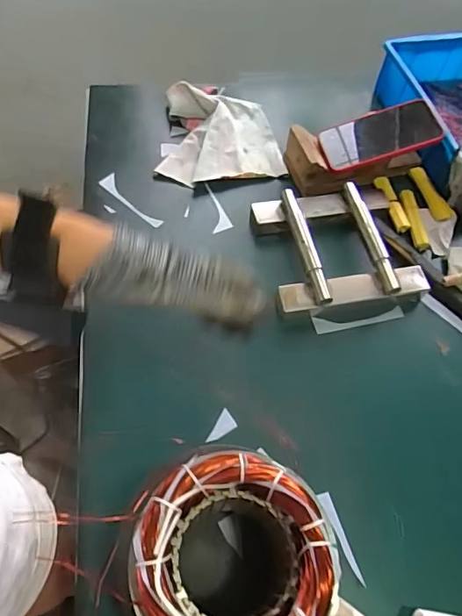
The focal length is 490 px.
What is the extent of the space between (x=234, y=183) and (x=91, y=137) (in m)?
0.239

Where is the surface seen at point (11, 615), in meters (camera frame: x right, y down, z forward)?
(-0.228, 0.320, 0.506)

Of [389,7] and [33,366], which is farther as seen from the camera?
[389,7]

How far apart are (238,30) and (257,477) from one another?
60.33 inches

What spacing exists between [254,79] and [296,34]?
84.6cm

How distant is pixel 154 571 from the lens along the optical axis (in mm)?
314

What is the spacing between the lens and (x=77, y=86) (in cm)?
156.0

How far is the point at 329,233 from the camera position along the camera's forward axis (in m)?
0.694

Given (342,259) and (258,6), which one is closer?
(342,259)

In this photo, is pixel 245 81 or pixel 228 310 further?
pixel 245 81

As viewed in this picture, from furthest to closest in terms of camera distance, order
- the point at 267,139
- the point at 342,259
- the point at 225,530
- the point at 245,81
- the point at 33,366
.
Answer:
the point at 33,366, the point at 245,81, the point at 267,139, the point at 342,259, the point at 225,530

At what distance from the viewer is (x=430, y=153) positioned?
2.380 feet

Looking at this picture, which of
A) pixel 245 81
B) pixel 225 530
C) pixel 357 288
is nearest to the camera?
pixel 225 530

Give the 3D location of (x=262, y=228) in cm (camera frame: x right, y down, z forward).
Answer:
(4.3, -11.0, 67.2)

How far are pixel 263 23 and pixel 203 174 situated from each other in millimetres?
1075

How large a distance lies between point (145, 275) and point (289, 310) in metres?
0.296

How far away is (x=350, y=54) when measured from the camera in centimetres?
165.5

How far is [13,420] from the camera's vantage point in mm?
1206

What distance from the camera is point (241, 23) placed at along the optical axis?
1.503 m

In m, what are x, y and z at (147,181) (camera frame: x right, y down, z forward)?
(-0.125, -0.189, 0.724)

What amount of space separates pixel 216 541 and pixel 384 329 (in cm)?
32.5

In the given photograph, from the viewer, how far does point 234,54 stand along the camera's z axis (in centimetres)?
160.0

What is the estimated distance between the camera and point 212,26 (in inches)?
59.06
